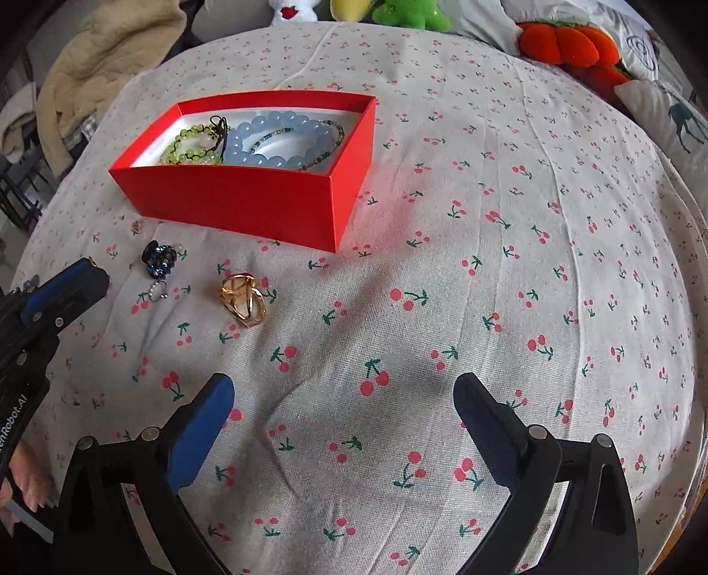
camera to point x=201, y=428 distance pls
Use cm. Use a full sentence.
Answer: From the viewpoint of this photo, point x=201, y=428 is 7.6 cm away.
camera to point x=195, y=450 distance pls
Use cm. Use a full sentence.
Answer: From the viewpoint of this photo, point x=195, y=450 is 6.9 cm away.
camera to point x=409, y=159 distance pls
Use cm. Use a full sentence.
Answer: From the viewpoint of this photo, point x=409, y=159 is 18.4 cm away.
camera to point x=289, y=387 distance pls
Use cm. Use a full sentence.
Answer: From the viewpoint of this photo, point x=289, y=387 is 12.1 cm away.
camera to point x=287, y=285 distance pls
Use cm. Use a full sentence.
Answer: From the viewpoint of this photo, point x=287, y=285 is 14.5 cm away.
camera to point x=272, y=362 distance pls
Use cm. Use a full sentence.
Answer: From the viewpoint of this photo, point x=272, y=362 is 12.7 cm away.
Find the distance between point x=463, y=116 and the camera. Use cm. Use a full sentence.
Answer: Point x=463, y=116 appears at a camera distance of 20.0 cm.
